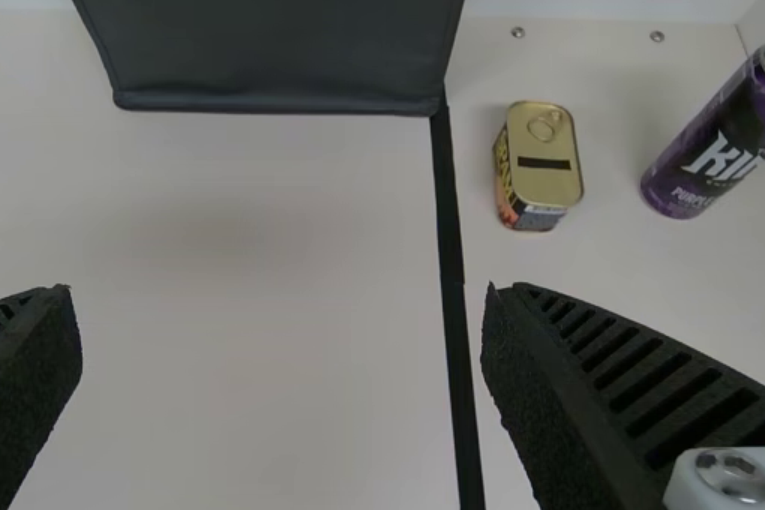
(1) From the camera's view, is it untrue that the tall purple can located at (753, 114) is not to the right of the Spam can located at (534, 150)?
Solution: Yes.
(2) Which side of the Spam can located at (534, 150), right or left in the camera view, faces away from the tall purple can located at (753, 114)?
Solution: Left.
